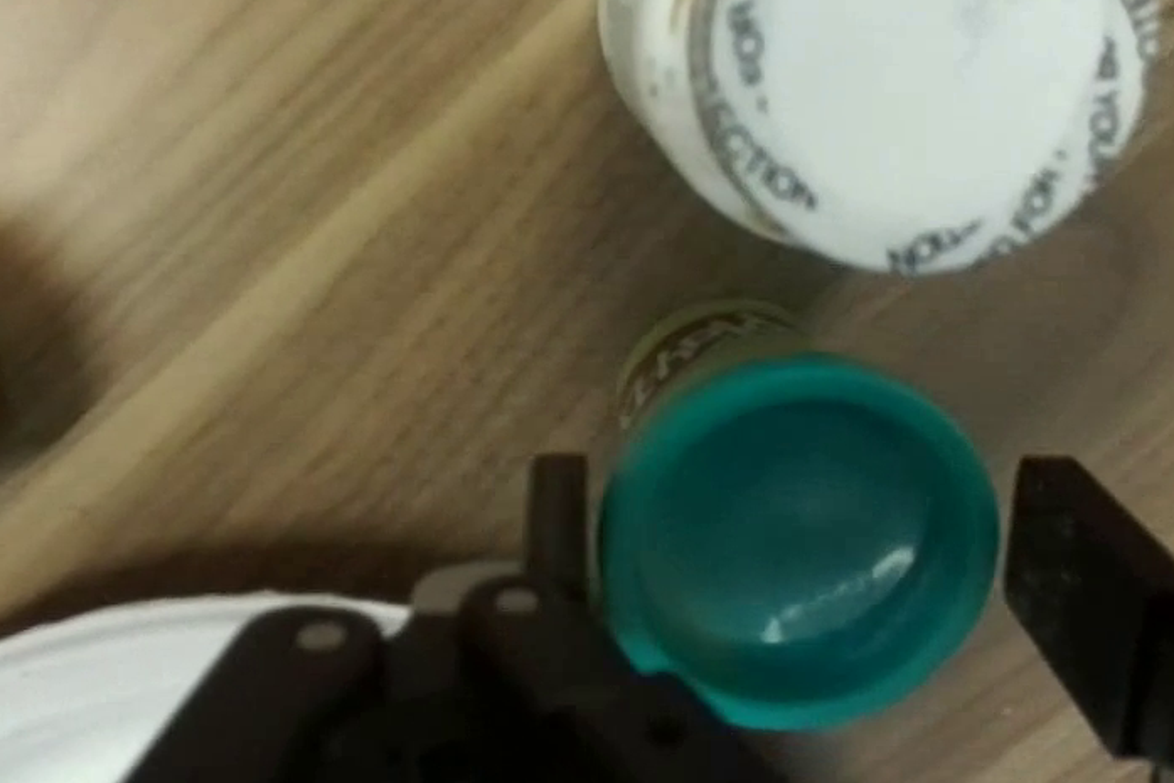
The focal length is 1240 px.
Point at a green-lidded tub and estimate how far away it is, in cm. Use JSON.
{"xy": [795, 549], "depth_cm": 16.0}
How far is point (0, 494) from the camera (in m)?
0.203
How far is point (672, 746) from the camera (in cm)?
9.3
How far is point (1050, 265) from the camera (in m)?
0.202
